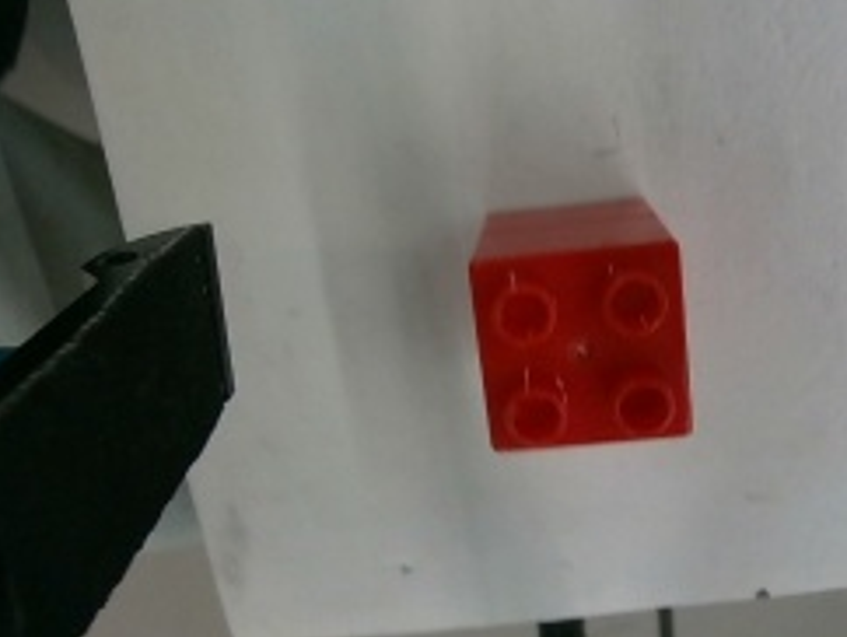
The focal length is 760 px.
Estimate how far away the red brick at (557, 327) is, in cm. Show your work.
Physical size ~ 3.1 cm
Edge pixels: (476, 336), (685, 313)
Apparent size = sqrt((685 - 476)**2 + (336 - 313)**2) = 210 px
Distance from the camera = focal length * physical size / apparent size = 760 * 3.1 / 210 = 11.2 cm
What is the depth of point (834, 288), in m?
0.15
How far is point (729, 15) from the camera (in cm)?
14.1
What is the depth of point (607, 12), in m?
0.14
